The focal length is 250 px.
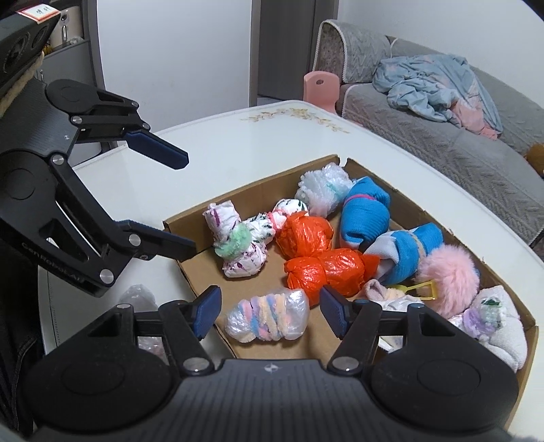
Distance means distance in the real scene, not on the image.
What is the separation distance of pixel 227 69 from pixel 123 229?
1.45 metres

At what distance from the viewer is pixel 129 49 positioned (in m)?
0.80

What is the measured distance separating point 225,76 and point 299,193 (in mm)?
1329

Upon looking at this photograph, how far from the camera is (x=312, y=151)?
40.5cm

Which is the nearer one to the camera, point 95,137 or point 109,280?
point 109,280

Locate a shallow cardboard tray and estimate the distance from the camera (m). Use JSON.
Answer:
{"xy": [256, 198], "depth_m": 0.252}

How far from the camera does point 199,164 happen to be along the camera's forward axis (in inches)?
14.40

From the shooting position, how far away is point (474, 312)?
0.14 m

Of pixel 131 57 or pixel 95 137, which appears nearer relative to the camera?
pixel 95 137

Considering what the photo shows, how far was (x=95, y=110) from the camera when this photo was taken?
132mm

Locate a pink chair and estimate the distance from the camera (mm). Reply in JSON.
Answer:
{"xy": [319, 88], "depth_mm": 1024}

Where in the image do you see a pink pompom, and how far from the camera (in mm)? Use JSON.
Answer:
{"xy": [446, 282], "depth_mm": 173}

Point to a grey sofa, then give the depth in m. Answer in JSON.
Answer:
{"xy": [442, 146], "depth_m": 0.846}

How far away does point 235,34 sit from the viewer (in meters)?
1.08

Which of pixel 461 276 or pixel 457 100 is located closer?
pixel 461 276

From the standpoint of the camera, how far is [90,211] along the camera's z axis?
0.10 meters

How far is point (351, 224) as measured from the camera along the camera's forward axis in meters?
0.23

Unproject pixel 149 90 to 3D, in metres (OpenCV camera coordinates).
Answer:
(-0.598, -0.709, 1.009)

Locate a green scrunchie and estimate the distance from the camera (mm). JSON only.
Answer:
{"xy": [235, 245], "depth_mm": 203}

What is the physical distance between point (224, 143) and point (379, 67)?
1264 millimetres

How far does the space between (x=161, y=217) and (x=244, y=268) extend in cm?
13.7

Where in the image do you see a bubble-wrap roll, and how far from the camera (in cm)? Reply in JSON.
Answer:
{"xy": [323, 190], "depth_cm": 24.4}

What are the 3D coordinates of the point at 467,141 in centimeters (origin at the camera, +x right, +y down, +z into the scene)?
(86.9, -40.3, 80.0)
